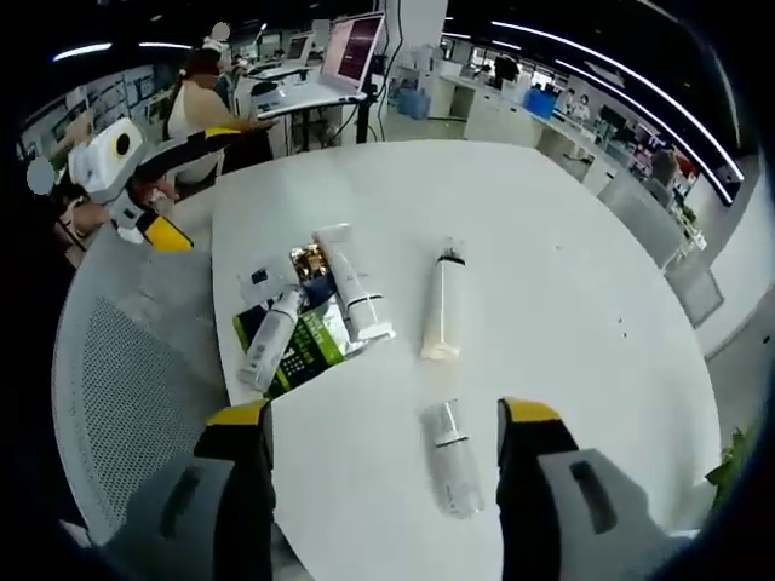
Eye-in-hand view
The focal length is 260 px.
front-most of the white bottle at [270, 341], the white tube at [361, 299]	white bottle
est. distance the small tube at [442, 338] to the white bottle at [270, 341] (inches)	7
